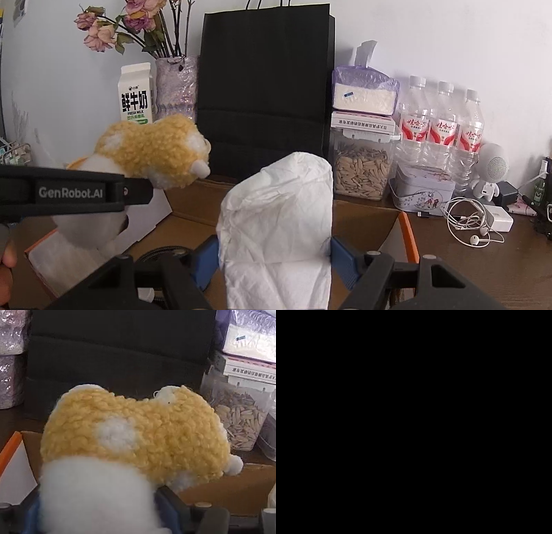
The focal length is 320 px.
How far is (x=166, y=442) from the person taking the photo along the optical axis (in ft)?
0.48

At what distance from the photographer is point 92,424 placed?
0.449 ft

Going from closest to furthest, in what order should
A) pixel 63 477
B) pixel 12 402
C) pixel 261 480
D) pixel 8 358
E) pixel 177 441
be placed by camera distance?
1. pixel 63 477
2. pixel 177 441
3. pixel 261 480
4. pixel 8 358
5. pixel 12 402

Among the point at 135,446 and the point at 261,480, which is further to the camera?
the point at 261,480

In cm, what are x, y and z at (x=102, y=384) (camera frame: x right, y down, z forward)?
(-5.0, -5.4, 45.1)

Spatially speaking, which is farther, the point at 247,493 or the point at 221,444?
the point at 247,493

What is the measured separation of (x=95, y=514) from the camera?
0.11m

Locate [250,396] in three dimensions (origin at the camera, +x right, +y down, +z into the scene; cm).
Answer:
(16.9, -3.7, 45.5)

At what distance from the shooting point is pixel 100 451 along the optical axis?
13.2 cm

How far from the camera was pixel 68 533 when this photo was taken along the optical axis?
0.11 metres

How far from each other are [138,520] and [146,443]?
3.7cm

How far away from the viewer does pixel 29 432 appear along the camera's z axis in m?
0.29

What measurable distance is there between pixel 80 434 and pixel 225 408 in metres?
0.36

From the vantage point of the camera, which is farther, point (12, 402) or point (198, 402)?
point (12, 402)

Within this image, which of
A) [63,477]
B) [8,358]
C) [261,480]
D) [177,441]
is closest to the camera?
[63,477]

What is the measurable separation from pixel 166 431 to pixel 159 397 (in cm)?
2.4

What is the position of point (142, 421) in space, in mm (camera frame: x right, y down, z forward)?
(2, 0, 144)

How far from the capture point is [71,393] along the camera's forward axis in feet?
0.49

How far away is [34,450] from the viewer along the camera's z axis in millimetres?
294

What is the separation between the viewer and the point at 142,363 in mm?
438

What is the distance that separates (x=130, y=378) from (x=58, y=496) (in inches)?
13.43

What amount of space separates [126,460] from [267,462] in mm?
404
